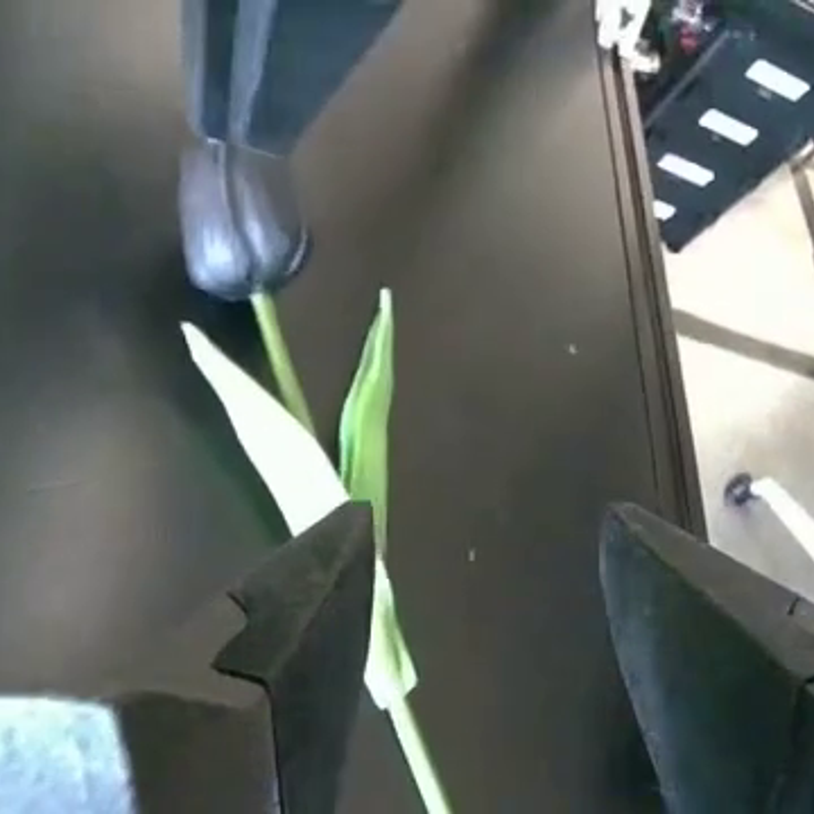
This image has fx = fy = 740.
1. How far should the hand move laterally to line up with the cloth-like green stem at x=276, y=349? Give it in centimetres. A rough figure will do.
left: 5
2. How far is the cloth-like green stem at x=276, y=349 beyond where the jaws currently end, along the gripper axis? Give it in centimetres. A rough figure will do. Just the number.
9
